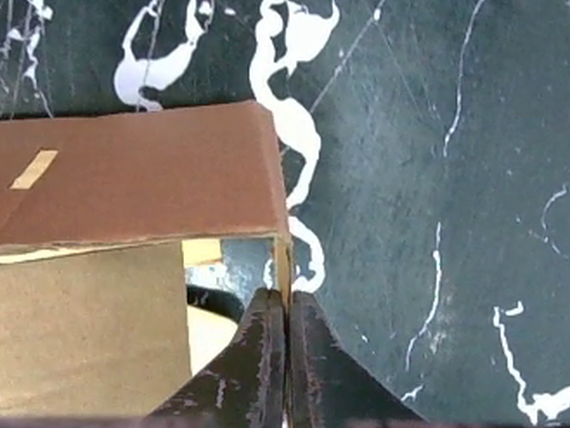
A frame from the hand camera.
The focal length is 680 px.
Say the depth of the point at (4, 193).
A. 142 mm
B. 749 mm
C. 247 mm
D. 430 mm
A
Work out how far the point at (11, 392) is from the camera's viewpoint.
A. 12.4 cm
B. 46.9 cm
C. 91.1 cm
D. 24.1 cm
A
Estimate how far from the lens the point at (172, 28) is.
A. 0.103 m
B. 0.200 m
B
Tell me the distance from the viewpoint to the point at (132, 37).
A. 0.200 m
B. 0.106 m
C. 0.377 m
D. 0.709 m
A
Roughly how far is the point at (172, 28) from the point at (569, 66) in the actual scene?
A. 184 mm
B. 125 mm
B
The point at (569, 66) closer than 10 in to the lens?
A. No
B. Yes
B
